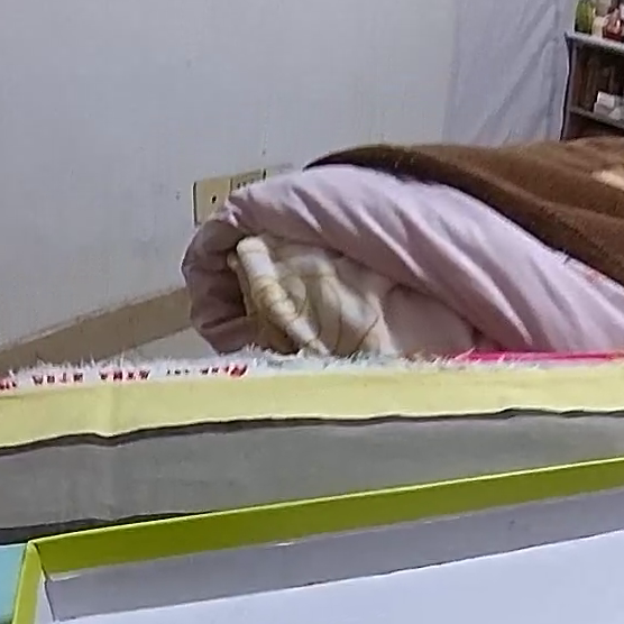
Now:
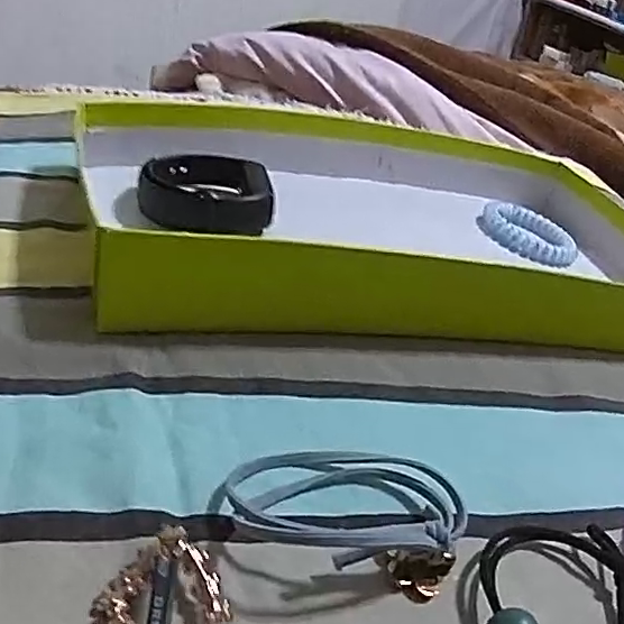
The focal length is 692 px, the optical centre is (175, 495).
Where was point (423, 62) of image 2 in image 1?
[506, 190]
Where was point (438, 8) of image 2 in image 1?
[487, 67]
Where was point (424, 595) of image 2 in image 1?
out of view
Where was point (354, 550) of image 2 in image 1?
out of view
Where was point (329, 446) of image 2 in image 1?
out of view
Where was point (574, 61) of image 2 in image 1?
out of view
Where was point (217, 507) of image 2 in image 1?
out of view
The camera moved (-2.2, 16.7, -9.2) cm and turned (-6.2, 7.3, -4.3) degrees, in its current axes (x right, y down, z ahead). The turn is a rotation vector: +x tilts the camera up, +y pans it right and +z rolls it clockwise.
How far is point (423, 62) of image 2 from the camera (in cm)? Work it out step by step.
Same point in image 1: (506, 190)
Lens distortion: too large to triangulate
Estimated depth ~ 59.3 cm
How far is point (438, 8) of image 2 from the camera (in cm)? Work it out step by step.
Same point in image 1: (487, 67)
Lens distortion: too large to triangulate
Estimated depth ~ 154.5 cm
